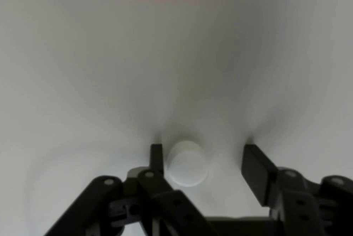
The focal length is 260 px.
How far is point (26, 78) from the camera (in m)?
0.157
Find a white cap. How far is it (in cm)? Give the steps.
Position in the image: (188, 166)
Endpoints: (187, 140), (187, 186)
Apparent size = 186 - 140 = 46 px
Real size ≈ 3.0 cm
Depth = focal length · real size / apparent size = 260 · 3.0 / 46 = 17.0 cm
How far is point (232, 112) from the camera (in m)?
0.157
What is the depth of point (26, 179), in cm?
17.7
